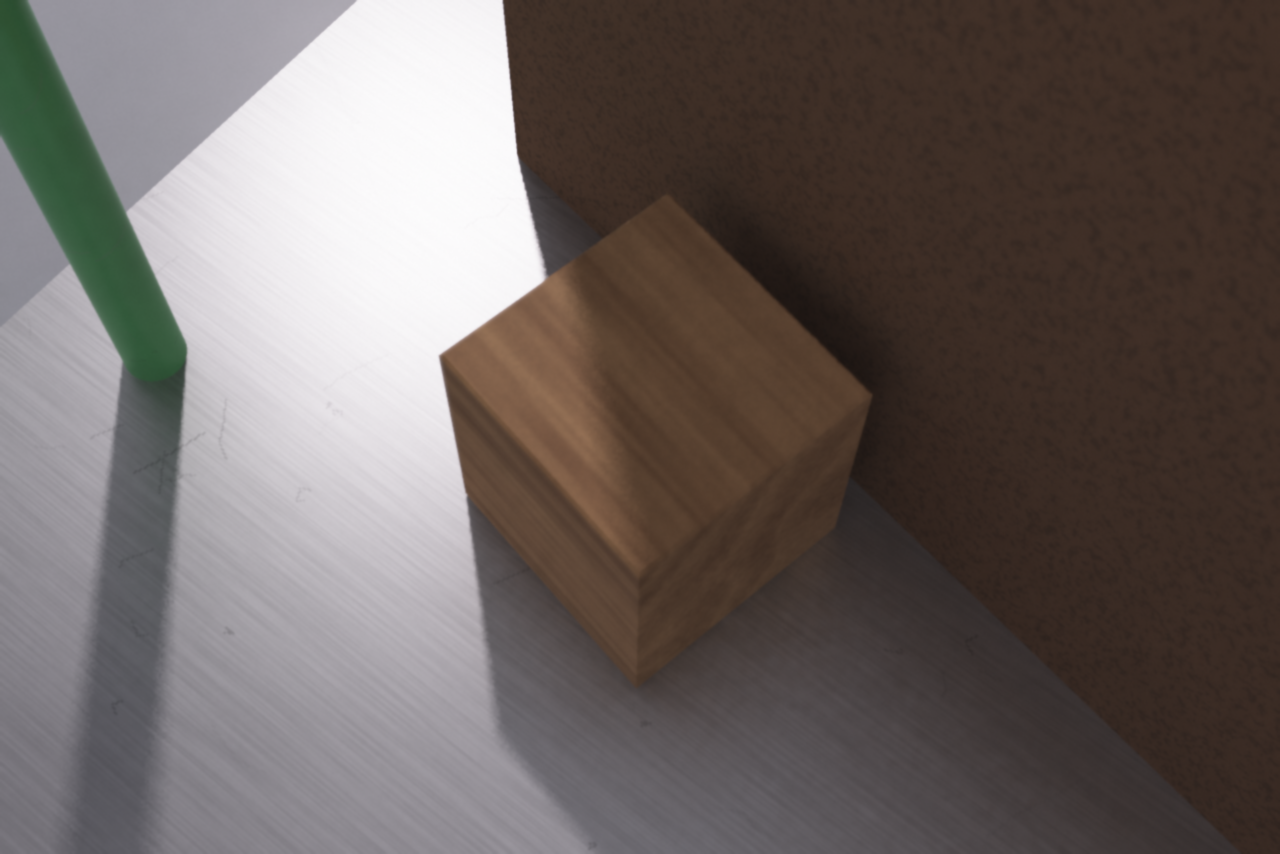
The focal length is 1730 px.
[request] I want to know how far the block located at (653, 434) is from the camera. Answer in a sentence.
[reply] The camera's distance to the block located at (653, 434) comes out to 24.7 cm.
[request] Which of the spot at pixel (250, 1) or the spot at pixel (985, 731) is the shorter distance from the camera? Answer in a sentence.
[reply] Depth-wise, of the spot at pixel (250, 1) and the spot at pixel (985, 731), the nearer is the spot at pixel (985, 731).
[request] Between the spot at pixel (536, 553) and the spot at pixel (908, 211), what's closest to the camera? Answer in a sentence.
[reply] Of the two, the spot at pixel (536, 553) and the spot at pixel (908, 211), the one nearest the camera is the spot at pixel (908, 211).
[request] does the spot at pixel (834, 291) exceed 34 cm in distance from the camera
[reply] No
